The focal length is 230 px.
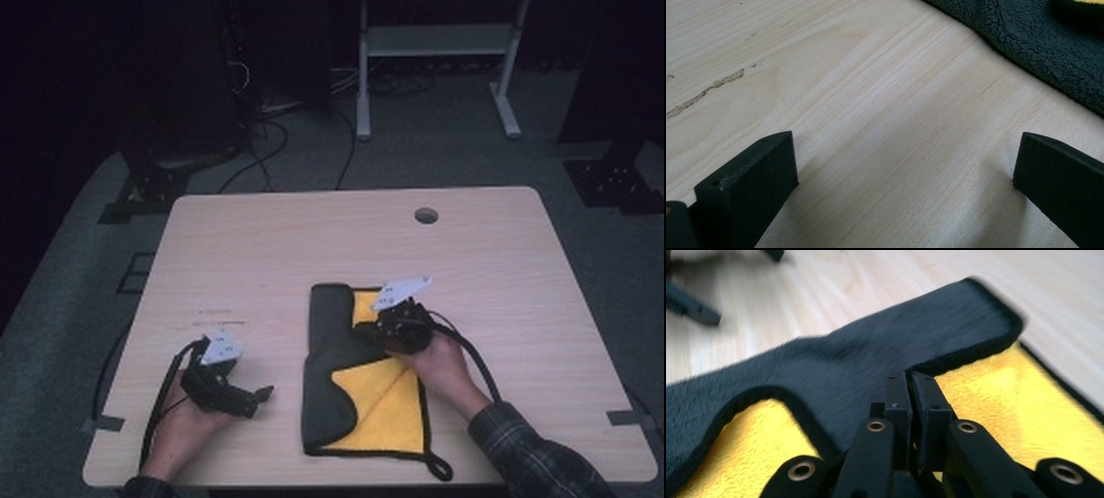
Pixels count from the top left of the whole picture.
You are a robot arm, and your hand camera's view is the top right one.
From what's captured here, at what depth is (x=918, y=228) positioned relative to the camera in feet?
0.295

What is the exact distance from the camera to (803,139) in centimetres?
10.7

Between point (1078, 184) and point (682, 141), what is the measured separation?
6.13 inches

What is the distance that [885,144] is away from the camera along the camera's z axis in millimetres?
106

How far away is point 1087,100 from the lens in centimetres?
11.3

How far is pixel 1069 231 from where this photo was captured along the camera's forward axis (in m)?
0.064

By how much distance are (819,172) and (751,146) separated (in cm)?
3.4

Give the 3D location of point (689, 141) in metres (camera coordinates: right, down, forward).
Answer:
(-0.093, 0.008, 0.105)

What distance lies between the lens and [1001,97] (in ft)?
0.386

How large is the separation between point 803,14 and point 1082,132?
171 mm

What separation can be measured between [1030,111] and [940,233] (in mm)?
76

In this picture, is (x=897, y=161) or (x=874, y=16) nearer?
(x=897, y=161)

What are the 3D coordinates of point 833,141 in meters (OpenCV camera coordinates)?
(-0.024, 0.008, 0.106)

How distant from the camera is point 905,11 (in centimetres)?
14.7

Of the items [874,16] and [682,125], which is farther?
[874,16]

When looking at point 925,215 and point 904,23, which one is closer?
point 925,215

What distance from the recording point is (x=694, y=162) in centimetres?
10.1
